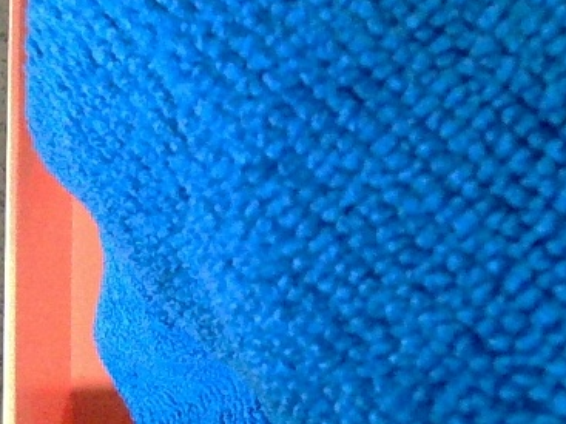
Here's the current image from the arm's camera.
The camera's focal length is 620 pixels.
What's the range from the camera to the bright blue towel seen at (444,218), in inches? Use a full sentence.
The bright blue towel seen at (444,218) lies at roughly 2.3 in from the camera.
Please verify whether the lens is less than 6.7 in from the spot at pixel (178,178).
yes
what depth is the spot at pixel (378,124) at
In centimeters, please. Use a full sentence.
From the lens, the spot at pixel (378,124) is about 6.1 cm away.
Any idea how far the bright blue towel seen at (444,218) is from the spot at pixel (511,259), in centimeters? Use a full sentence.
The straight-line distance between the bright blue towel seen at (444,218) and the spot at pixel (511,259) is 0.7 cm.
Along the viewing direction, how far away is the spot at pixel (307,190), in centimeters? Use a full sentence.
From the viewpoint of this photo, the spot at pixel (307,190) is 6.2 cm away.
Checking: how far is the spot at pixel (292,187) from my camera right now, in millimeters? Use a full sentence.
The depth of the spot at pixel (292,187) is 63 mm.
